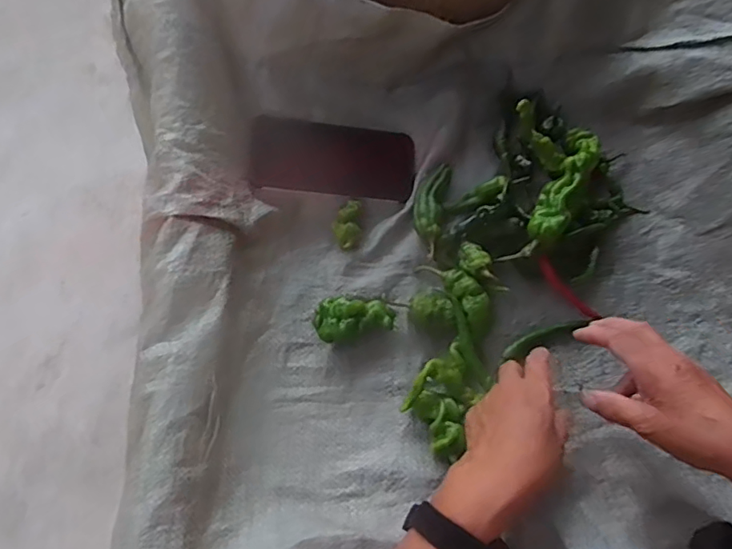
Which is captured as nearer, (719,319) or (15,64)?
(719,319)

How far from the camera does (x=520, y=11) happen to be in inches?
24.17

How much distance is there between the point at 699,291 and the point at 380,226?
32.1cm

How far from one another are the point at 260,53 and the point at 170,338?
1.003ft

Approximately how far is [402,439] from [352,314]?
0.122m

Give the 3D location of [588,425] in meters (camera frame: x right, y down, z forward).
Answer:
(0.202, 0.137, 0.519)

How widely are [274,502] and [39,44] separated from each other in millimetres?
1444

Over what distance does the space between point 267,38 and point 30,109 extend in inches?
38.63

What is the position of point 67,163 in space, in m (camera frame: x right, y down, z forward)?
(-0.633, -0.236, 1.211)

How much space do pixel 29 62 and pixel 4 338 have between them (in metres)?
0.751

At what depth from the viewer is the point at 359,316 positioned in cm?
54.1

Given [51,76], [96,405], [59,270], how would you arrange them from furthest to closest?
1. [51,76]
2. [59,270]
3. [96,405]

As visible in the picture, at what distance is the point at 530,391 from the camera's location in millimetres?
446

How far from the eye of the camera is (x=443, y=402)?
500mm

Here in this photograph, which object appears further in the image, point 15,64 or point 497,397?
point 15,64

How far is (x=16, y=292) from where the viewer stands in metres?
1.082

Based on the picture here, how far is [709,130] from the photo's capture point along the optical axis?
55.8cm

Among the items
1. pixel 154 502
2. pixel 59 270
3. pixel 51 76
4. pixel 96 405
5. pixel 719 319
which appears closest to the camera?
pixel 154 502

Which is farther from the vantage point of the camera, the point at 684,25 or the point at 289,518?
the point at 684,25

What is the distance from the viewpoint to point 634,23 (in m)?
0.596

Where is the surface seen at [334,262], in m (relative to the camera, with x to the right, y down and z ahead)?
(-0.032, -0.012, 0.585)

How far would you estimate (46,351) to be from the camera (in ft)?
3.377

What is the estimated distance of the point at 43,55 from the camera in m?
1.410
